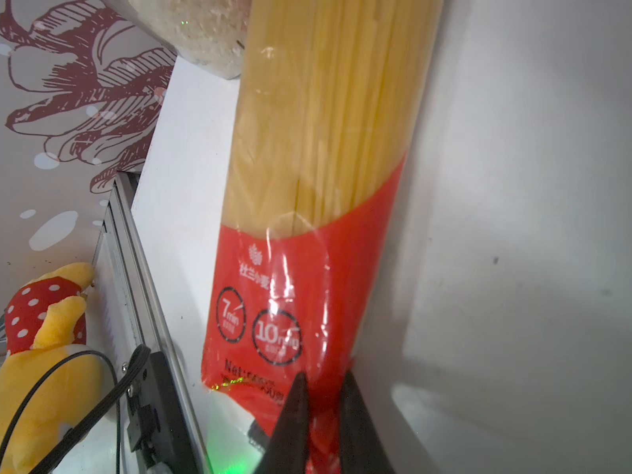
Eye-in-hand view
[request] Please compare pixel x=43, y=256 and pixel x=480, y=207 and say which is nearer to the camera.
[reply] pixel x=480, y=207
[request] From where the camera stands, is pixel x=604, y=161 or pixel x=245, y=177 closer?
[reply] pixel x=604, y=161
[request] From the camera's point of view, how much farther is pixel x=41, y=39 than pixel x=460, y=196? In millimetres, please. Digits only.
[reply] 148
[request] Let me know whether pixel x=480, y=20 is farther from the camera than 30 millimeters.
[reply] Yes.
